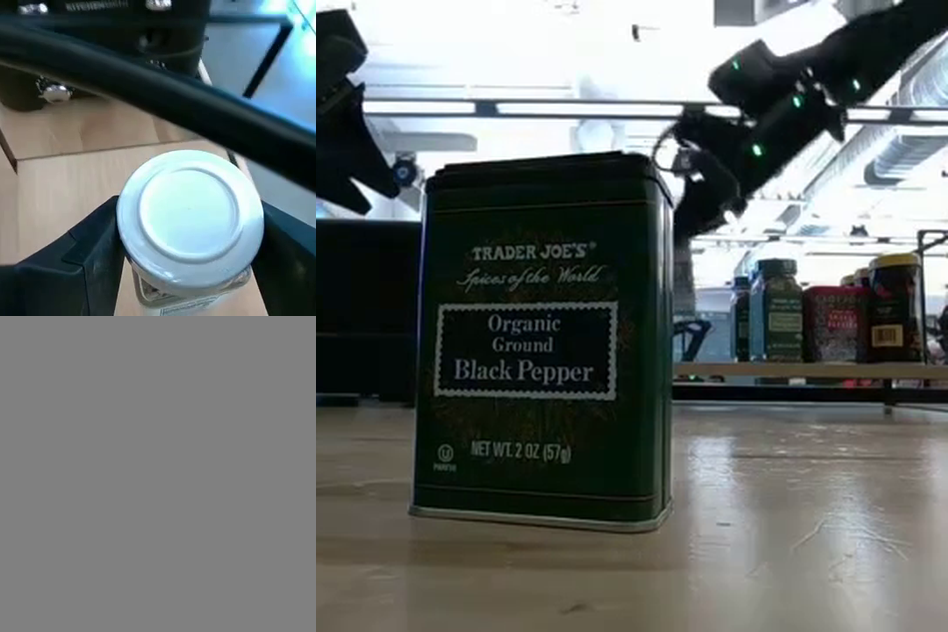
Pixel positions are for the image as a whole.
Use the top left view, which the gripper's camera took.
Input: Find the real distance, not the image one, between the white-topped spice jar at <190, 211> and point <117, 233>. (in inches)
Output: 0.9 inches
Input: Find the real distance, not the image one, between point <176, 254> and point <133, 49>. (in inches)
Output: 9.9 inches
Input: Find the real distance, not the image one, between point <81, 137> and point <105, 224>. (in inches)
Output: 10.3 inches
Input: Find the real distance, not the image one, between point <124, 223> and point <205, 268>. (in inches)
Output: 1.1 inches
